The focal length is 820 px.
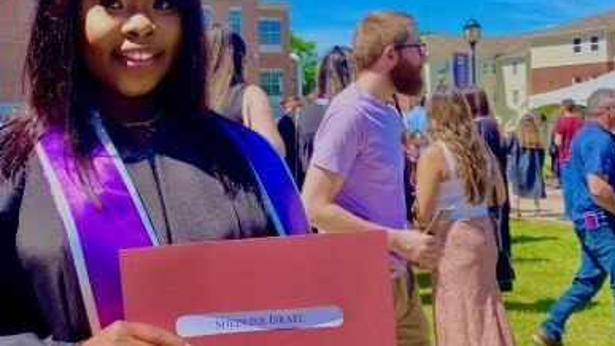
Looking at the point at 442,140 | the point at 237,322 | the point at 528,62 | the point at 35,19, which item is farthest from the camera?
the point at 528,62

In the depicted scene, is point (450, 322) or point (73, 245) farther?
point (450, 322)

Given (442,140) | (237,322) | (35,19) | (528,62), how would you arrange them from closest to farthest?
1. (237,322)
2. (35,19)
3. (442,140)
4. (528,62)

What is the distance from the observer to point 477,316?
5156mm

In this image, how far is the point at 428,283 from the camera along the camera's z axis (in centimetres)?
910

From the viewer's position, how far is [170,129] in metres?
1.67

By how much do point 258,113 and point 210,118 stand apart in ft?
8.41

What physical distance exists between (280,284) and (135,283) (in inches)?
9.3

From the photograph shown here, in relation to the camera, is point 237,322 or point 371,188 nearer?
point 237,322

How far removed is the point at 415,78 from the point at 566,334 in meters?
4.56

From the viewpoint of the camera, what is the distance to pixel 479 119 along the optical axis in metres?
8.36

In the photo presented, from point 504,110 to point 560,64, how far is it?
8122 mm

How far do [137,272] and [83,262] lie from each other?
0.51 feet

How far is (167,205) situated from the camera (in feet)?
4.98

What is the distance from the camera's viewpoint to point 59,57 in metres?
1.55

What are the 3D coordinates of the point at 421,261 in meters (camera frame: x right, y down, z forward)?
(0.45, 0.35, 3.36)

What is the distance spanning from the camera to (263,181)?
167 cm

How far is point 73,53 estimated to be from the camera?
1.55m

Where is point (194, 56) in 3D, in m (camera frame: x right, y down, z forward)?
(-0.24, -0.25, 1.71)

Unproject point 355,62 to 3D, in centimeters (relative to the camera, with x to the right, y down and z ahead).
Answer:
(21, -50, 372)

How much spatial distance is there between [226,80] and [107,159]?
10.1 ft

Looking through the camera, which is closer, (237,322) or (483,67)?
(237,322)

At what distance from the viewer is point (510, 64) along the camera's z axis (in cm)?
7175
